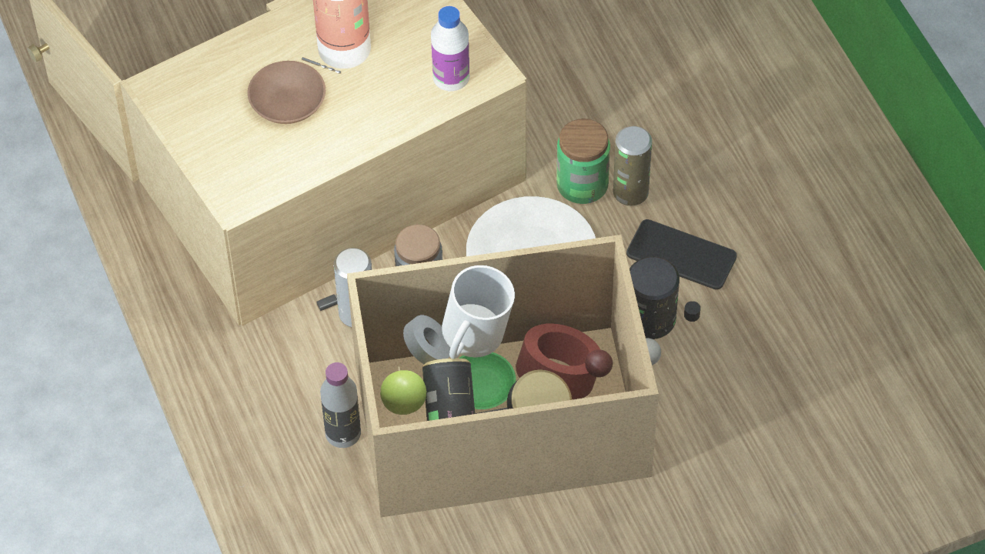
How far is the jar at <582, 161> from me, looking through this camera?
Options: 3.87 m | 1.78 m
3.87 m
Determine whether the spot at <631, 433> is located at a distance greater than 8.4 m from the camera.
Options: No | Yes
No
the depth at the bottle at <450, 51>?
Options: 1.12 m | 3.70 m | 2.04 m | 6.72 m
3.70 m
